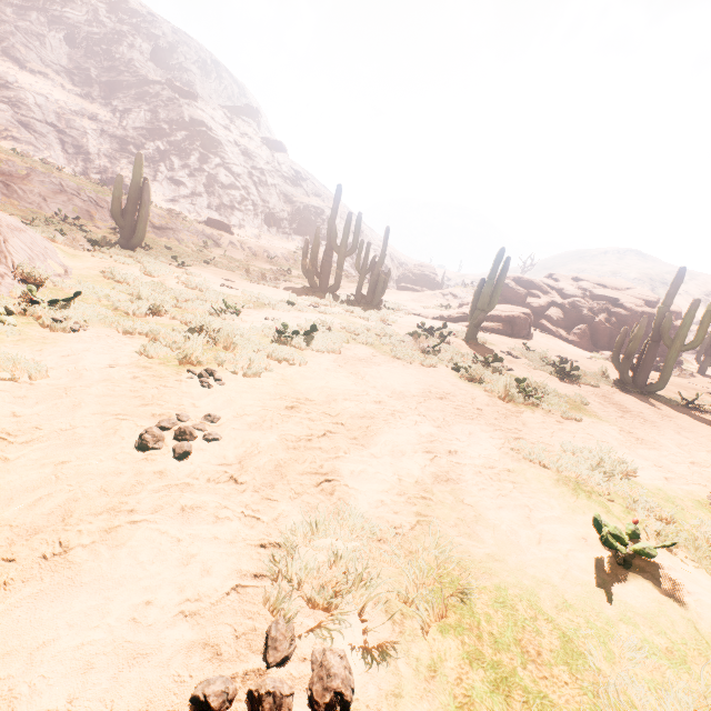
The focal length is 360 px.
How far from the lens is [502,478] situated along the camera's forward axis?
12.2ft

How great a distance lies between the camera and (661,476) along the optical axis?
472 centimetres

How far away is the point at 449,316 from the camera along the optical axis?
1886 centimetres

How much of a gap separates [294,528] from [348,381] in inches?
137

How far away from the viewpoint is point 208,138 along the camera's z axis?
48062 mm

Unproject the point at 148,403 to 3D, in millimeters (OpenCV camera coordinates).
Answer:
(-2113, 493, 3625)

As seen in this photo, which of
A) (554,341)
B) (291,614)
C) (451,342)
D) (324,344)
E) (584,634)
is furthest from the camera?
(554,341)

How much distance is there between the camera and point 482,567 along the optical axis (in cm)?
242

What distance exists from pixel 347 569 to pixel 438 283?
149 ft

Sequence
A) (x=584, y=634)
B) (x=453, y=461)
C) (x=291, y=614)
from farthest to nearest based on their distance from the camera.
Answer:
(x=453, y=461)
(x=584, y=634)
(x=291, y=614)

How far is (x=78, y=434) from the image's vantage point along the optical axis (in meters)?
2.89

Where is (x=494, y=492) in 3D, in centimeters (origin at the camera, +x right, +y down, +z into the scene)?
(134, 132, 341)

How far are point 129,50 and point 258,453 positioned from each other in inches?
3267

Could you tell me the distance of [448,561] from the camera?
92.8 inches

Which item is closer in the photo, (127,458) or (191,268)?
(127,458)

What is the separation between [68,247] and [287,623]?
1318 centimetres

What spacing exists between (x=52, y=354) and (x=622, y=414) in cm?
1017

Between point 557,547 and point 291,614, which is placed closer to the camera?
point 291,614

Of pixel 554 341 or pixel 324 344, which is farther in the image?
pixel 554 341

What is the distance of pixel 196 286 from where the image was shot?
1021 cm

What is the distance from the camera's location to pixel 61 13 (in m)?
53.5

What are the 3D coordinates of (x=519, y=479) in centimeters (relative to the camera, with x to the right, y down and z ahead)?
(175, 132, 379)

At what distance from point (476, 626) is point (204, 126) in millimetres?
61847
